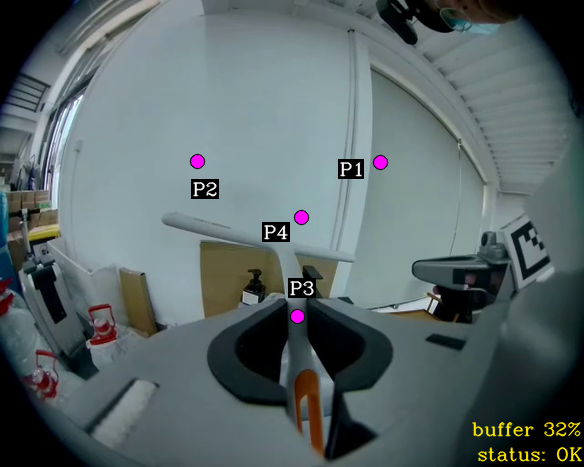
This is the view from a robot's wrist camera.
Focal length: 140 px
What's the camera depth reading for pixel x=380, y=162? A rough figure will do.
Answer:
0.75 meters.
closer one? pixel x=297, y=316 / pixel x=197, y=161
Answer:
Pixel x=297, y=316 sits closer.
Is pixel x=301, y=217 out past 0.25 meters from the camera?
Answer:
yep
